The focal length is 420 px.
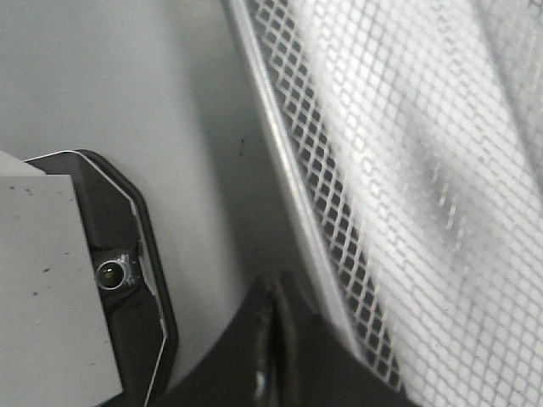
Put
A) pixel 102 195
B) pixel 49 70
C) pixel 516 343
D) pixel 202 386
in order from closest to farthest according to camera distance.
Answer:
pixel 202 386 < pixel 516 343 < pixel 102 195 < pixel 49 70

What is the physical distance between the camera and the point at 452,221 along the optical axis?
0.663 feet

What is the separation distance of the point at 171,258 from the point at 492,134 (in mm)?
822

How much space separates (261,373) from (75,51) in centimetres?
110.2

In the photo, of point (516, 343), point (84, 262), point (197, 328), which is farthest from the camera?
point (197, 328)

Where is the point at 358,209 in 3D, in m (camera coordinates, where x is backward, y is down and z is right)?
(-0.202, 0.007, 0.043)

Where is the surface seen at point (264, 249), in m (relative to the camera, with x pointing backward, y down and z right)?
(-0.954, 0.128, -0.010)

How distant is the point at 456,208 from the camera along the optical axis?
0.667 ft

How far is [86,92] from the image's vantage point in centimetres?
98.7

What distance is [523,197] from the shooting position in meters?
0.21

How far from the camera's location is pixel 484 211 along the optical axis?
0.20 metres

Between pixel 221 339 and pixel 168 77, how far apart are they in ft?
3.28

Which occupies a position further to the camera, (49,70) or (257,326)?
(49,70)

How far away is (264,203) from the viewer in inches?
37.70

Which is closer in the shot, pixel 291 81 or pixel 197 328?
pixel 291 81

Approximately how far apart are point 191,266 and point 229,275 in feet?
0.29

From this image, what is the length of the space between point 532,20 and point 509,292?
143 millimetres

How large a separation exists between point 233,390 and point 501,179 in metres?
0.19

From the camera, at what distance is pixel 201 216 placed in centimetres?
96.1

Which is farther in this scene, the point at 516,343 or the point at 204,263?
the point at 204,263

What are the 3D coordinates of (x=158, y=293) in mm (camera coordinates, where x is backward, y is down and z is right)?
(-831, 198, -219)

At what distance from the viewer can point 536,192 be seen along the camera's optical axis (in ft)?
0.68

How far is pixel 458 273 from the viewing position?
0.20 metres
